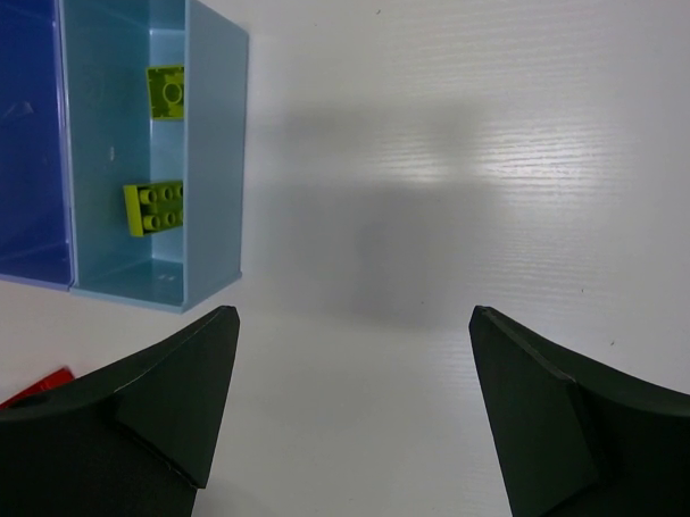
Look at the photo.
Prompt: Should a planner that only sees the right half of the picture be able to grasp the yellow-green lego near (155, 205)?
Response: No

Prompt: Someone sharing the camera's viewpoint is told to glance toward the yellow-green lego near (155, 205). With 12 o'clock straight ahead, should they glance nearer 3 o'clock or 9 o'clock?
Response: 9 o'clock

